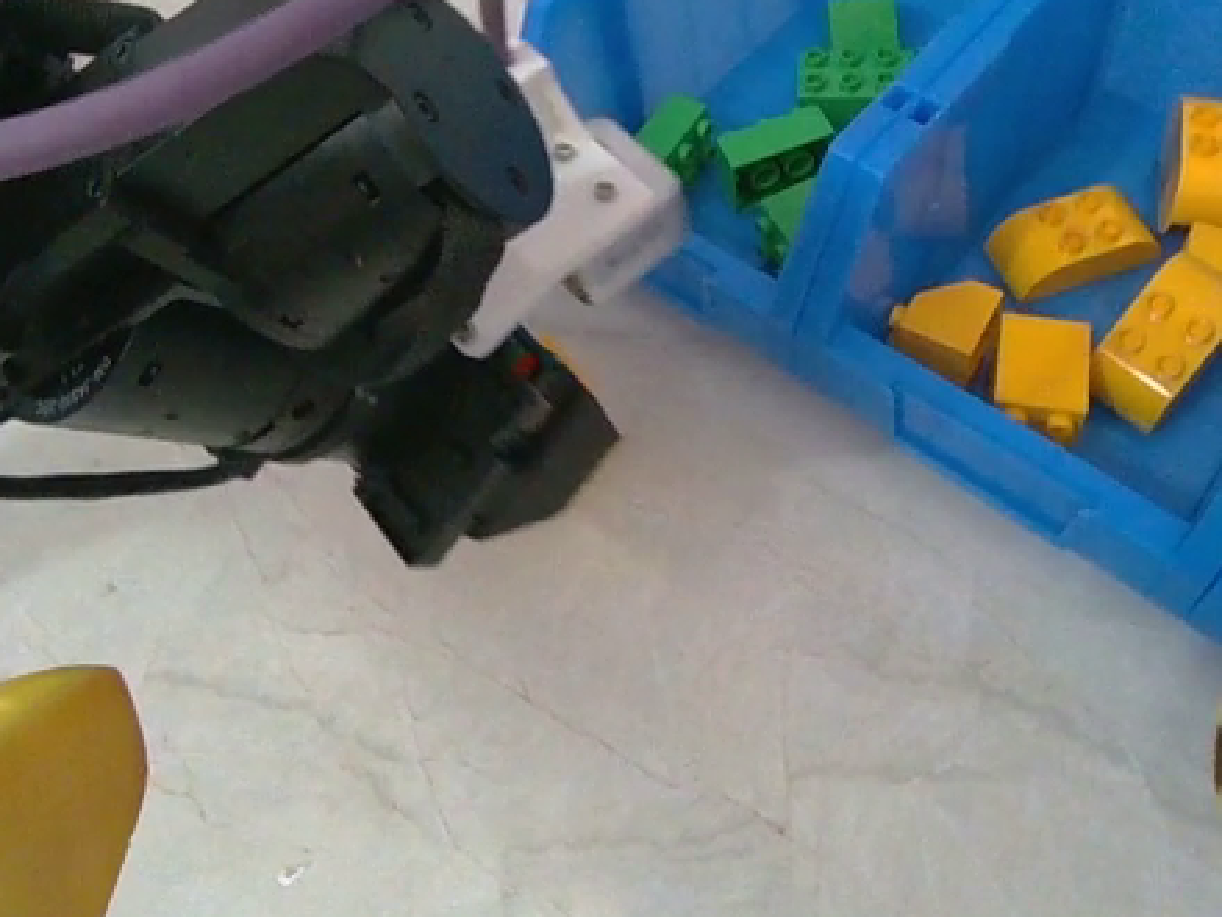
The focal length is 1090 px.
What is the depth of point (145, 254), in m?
0.20
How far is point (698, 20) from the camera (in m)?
0.50
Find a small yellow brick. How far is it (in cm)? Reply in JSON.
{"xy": [1056, 245], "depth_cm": 43.3}
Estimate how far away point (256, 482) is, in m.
0.44
